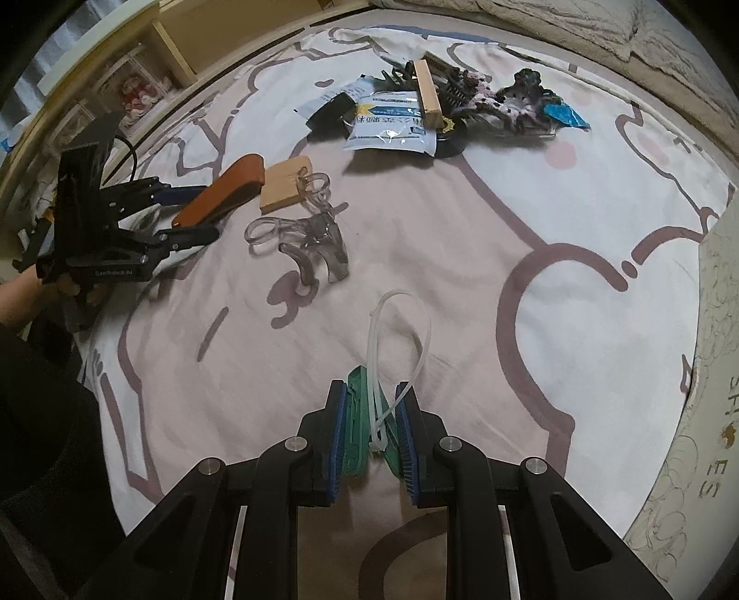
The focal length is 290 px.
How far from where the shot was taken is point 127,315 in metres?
0.182

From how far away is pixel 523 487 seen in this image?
61 mm

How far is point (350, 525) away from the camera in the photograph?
0.344ft

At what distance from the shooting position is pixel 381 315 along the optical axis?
0.143 meters

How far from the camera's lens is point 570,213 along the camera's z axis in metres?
0.144

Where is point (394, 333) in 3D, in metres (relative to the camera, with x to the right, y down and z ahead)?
(0.011, 0.008, 0.138)

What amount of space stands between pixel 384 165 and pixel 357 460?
19.0cm

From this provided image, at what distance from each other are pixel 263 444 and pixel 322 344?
6.1cm

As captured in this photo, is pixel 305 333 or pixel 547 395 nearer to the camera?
pixel 547 395

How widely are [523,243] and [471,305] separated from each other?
0.052 m

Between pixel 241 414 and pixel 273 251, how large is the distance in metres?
0.104

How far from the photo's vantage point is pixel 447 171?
17.2 cm

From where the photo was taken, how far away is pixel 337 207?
0.179m

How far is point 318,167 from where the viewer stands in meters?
0.206

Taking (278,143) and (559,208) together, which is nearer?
(559,208)

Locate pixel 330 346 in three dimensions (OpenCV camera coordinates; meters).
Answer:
(-0.021, 0.015, 0.142)

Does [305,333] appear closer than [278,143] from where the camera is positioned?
Yes
